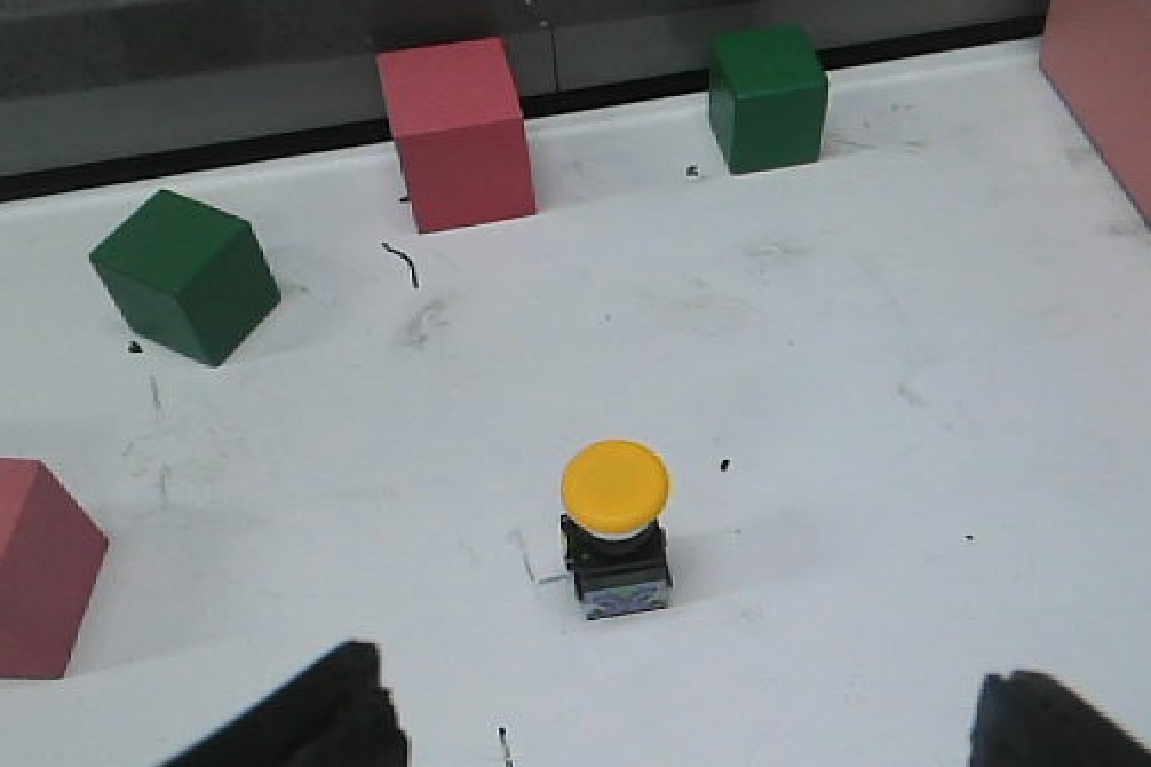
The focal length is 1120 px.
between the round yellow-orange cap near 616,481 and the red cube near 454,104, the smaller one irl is the round yellow-orange cap.
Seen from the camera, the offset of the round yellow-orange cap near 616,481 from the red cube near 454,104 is 3 inches to the right, 7 inches down and 5 inches back.
